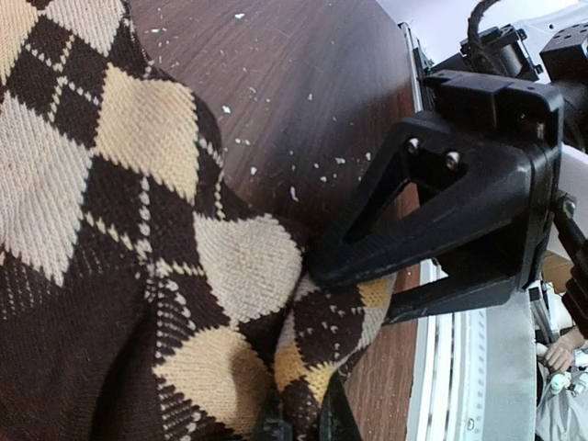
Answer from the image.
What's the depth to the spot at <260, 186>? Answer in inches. 4.7 inches.
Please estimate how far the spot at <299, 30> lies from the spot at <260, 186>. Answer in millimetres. 135 millimetres.
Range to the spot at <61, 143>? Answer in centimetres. 6.1 centimetres.
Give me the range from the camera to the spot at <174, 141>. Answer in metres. 0.077 metres.
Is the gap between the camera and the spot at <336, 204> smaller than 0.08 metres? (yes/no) No.
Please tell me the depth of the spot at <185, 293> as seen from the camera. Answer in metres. 0.077 metres.
